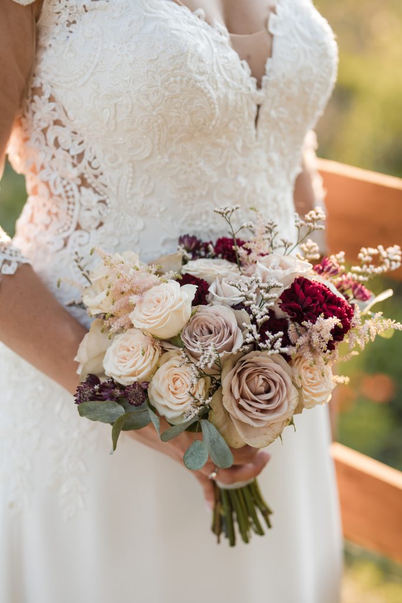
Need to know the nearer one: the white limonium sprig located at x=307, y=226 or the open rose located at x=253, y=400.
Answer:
the open rose
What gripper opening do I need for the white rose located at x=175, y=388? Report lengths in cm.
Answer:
5.4 centimeters
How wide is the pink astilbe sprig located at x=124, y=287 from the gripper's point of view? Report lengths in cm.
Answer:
4.7 centimeters
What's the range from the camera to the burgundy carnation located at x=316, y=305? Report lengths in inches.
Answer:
28.9 inches
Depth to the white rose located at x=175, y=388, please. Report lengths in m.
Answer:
0.749 meters
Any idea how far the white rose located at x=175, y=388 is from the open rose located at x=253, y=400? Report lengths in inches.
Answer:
2.8 inches
